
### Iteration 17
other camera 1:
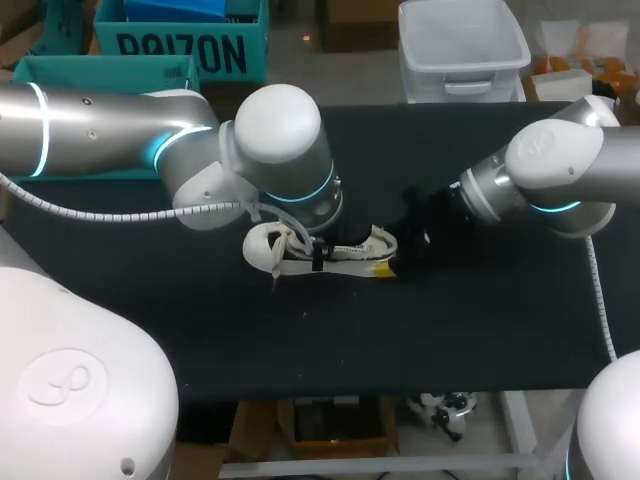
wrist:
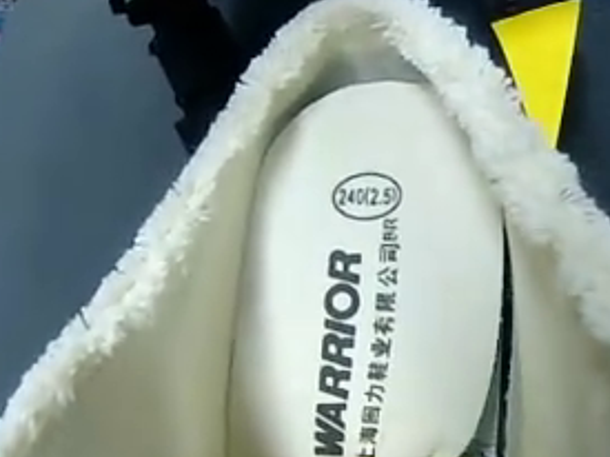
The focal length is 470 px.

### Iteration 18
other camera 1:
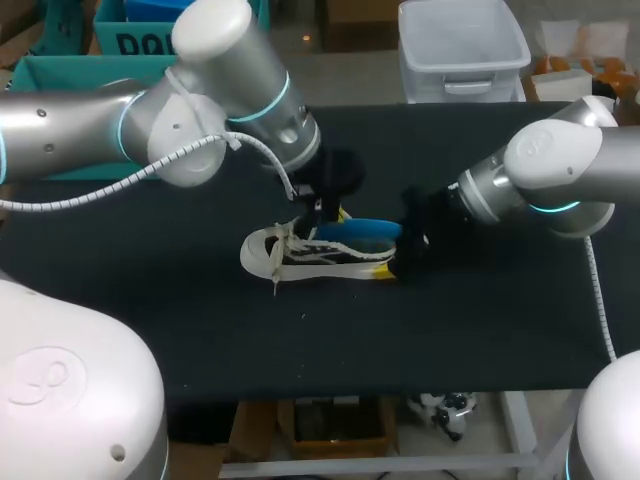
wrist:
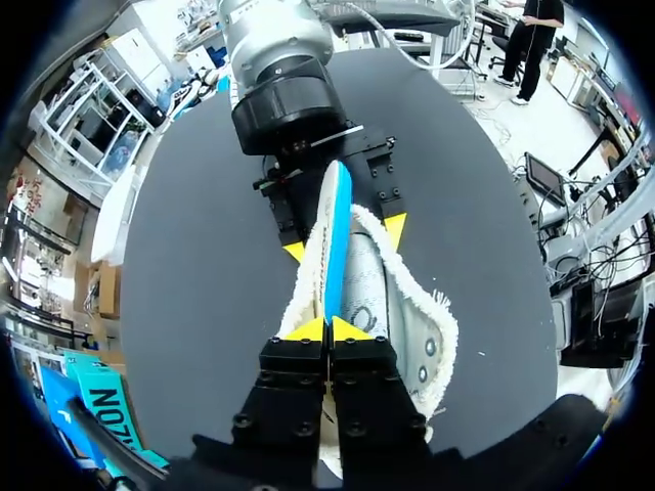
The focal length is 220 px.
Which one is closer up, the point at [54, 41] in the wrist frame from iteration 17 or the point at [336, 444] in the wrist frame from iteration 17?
the point at [336, 444] in the wrist frame from iteration 17

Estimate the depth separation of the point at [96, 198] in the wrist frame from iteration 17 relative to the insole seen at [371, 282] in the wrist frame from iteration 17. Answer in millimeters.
114 mm

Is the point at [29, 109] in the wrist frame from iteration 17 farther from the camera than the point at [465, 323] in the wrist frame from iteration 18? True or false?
true

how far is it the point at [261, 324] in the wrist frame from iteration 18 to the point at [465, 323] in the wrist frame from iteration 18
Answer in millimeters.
204 mm

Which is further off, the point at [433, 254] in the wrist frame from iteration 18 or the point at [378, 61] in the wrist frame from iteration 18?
the point at [378, 61] in the wrist frame from iteration 18

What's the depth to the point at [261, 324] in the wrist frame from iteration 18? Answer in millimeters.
205 mm

